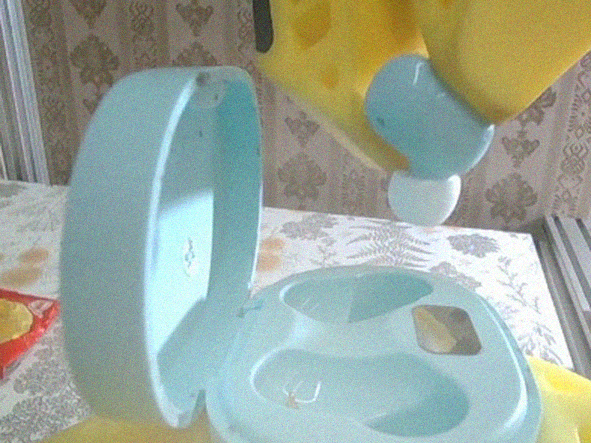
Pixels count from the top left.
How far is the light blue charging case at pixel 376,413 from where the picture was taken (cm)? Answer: Estimated at 7.6 centimetres.
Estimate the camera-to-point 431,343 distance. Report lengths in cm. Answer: 8.4 centimetres, roughly.
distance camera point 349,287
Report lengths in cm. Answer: 10.6 centimetres.
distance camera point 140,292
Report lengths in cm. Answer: Somewhere near 6.4 centimetres.
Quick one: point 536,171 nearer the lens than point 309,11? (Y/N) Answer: N
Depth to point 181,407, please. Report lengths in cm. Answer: 7.5 centimetres from the camera.
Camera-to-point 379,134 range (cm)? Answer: Maybe 8.9 centimetres.
